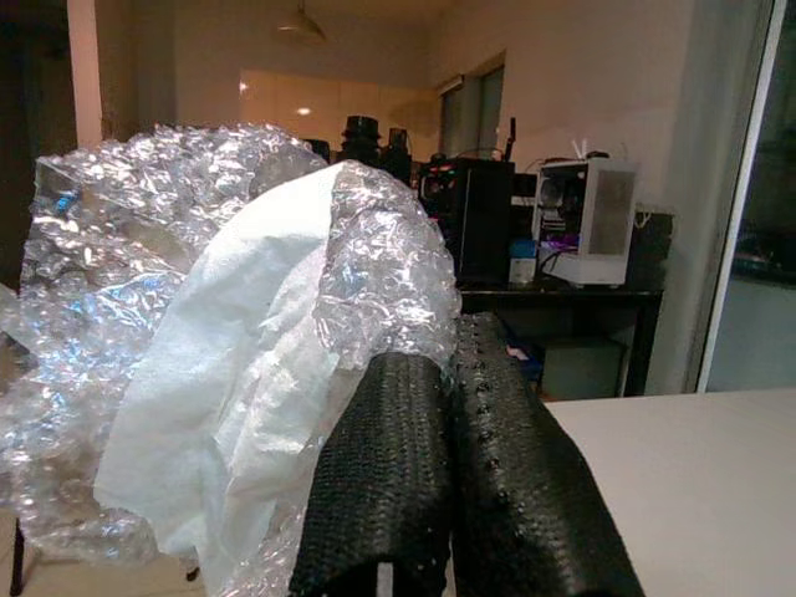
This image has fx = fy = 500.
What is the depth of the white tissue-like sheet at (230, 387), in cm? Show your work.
True size ≈ 9.7 cm
Edges: (157, 543), (335, 167)
Size in the image = √((335 - 157)² + (543 - 167)²) = 416 px
Depth = focal length × true size / size in the image = 500 × 9.7 / 416 = 11.7 cm
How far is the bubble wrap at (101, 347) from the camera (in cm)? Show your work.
True size ≈ 10.5 cm
Edges: (23, 527), (196, 130)
Size in the image = √((196 - 23)² + (527 - 130)²) = 433 px
Depth = focal length × true size / size in the image = 500 × 10.5 / 433 = 12.1 cm
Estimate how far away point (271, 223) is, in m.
0.12
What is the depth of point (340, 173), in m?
0.12
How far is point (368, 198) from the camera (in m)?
0.12
